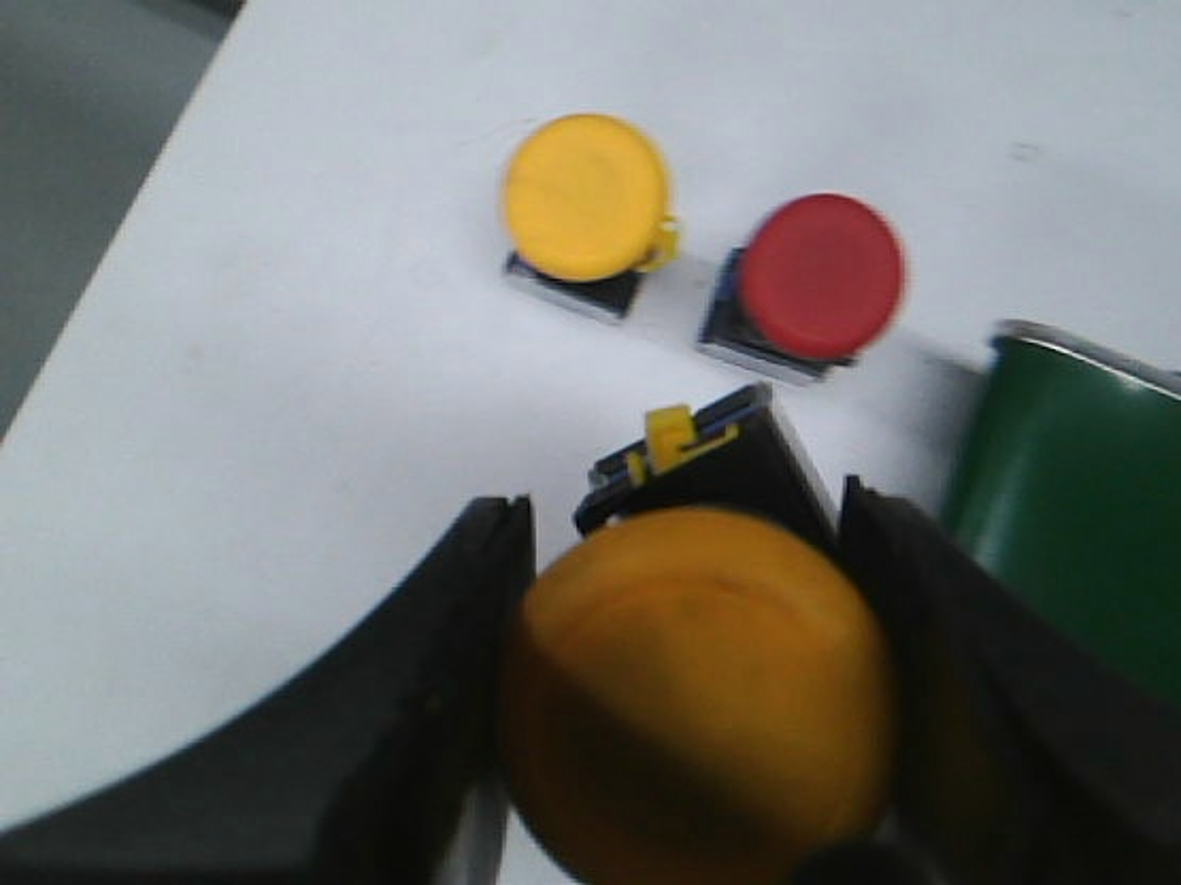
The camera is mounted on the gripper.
With the gripper opened to 1.7 cm, will the red button at (x=820, y=269) fit between the fingers?
A: No B: Yes
A
Find the depth of the red button at (x=820, y=269).
A: 11 cm B: 23 cm
B
